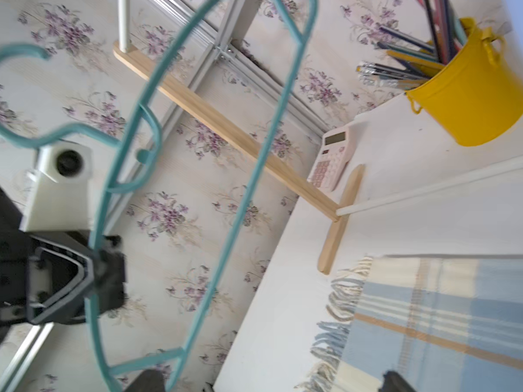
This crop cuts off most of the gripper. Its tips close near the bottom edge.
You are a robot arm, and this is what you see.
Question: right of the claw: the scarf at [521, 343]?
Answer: yes

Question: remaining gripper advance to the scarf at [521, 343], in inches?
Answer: 4.2 in

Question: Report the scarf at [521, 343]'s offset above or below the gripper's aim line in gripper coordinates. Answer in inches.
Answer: 3.9 in down

